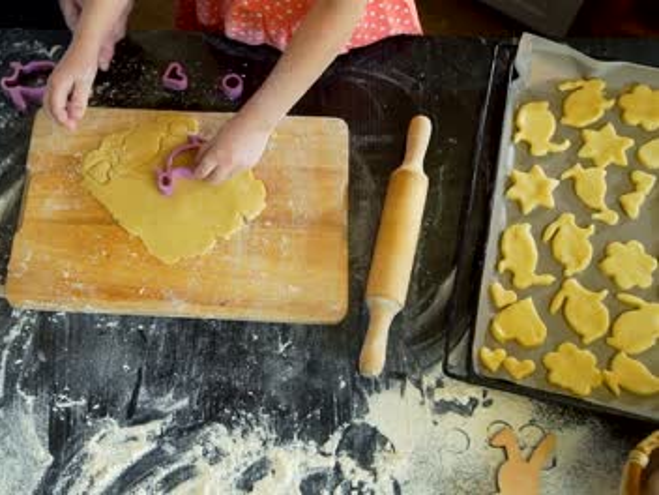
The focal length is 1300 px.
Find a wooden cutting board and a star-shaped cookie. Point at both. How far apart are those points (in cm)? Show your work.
Wooden cutting board: pixel (201, 285), depth ≈ 158.4 cm
Star-shaped cookie: pixel (605, 147), depth ≈ 163.5 cm
Gap across the image ≈ 53.9 cm
Depth gap = 163.5 - 158.4 = 5.1 cm
Distance = sqrt(gap across the image^2 + depth gap^2) = sqrt(53.9^2 + 5.1^2) = 54.1 cm
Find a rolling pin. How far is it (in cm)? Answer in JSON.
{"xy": [395, 246], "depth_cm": 158.2}
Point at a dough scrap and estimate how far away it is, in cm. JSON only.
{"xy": [158, 210], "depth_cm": 162.6}
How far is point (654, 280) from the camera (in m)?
1.574
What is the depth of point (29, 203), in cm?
164.0
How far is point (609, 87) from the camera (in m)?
1.667
